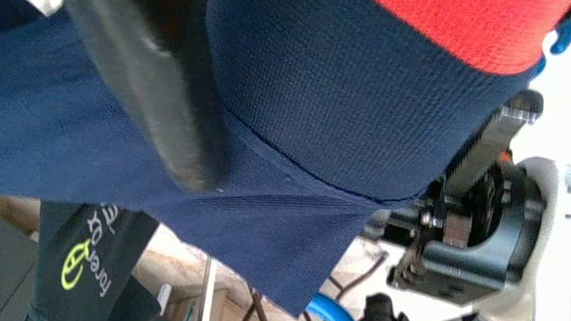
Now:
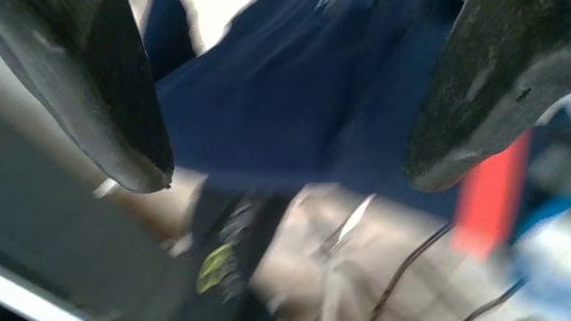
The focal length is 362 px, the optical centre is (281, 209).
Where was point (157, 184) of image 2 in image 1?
on the gripper
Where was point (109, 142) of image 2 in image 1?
on the gripper
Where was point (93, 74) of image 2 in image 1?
on the gripper
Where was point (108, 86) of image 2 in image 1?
on the gripper
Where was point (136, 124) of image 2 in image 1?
on the gripper
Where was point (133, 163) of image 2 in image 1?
on the gripper
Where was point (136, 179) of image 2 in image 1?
on the gripper
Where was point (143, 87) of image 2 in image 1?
on the gripper
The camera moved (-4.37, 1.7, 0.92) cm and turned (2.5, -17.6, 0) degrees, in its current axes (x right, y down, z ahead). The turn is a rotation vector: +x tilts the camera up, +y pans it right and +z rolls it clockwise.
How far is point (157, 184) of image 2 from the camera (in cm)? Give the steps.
Match in image 1: it moves with the camera, so can't triangulate
Depth ~ 9.1 cm
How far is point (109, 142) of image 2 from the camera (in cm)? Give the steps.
Match in image 1: it moves with the camera, so can't triangulate
Depth ~ 6.9 cm
